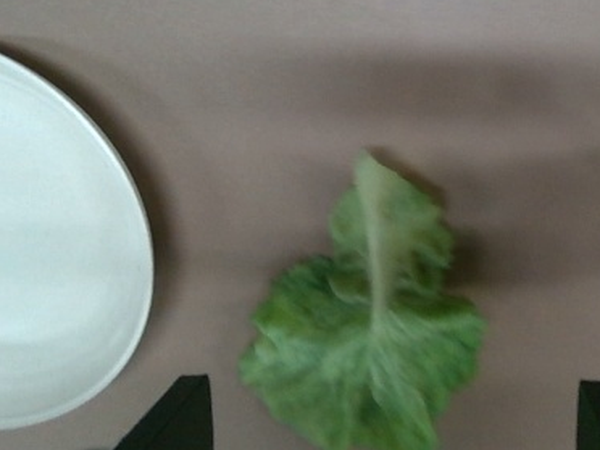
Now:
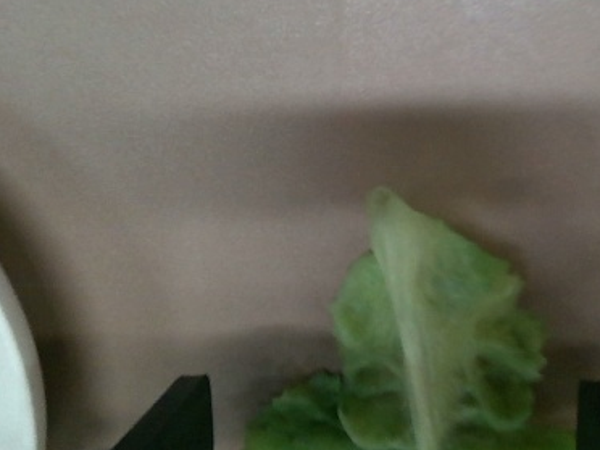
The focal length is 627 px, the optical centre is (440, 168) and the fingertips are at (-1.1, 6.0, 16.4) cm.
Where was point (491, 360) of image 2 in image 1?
[419, 253]
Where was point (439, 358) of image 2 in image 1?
[389, 249]
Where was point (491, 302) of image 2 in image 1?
[421, 219]
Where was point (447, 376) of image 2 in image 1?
[393, 260]
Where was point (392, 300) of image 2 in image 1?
[364, 214]
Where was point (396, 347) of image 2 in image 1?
[364, 242]
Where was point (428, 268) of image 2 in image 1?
[386, 197]
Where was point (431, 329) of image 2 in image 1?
[385, 232]
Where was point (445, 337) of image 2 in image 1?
[393, 237]
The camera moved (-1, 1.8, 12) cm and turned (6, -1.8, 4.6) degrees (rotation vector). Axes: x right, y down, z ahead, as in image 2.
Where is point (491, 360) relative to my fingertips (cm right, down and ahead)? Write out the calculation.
In image 1: (419, 253)
Lens distortion: small
With the camera's turn undone = (419, 253) rotated by (-6, 1.8, -4.6) degrees = (448, 322)
Disparity in x = 448 − 491 = -43 px
Pixels from centre = 448 − 440 = 8 px
Depth = (focal length × move right − pixels from centre × move ahead) ÷ disparity = (627 × (-1) − 8 × 12) ÷ (-43) = (-627 − 96) ÷ (-43) = -723 ÷ (-43) = 16.8 cm
Right of the camera = (x − centre x) × depth ÷ focal length = (491 − 440) × 16.8 ÷ 627 = 1.4 cm
Down from the camera = (y − centre y) × depth ÷ focal length = (360 − 168) × 16.8 ÷ 627 = 5.1 cm
From the fingertips = (right, down, depth) − fingertips = (1.4, 5.1, 16.8) − (-1.1, 6.0, 16.4) = (2.5, -0.9, 0.4) cm
Is that point where the fingertips would close? maybe
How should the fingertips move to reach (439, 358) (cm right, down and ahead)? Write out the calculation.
In image 1: (389, 249)
Lens distortion: small, but the shift is too small to rely on once the turn is undone
Depth ≈ 16.8 cm
Right of the camera = (x − centre x) × depth ÷ focal length = (439 − 440) × 16.8 ÷ 627 = 0.0 cm
Down from the camera = (y − centre y) × depth ÷ focal length = (358 − 168) × 16.8 ÷ 627 = 5.1 cm
From the fingertips = (right, down, depth) − fingertips = (0.0, 5.1, 16.8) − (-1.1, 6.0, 16.4) = (1.1, -0.9, 0.4) cm
Is that point where the fingertips would close? maybe
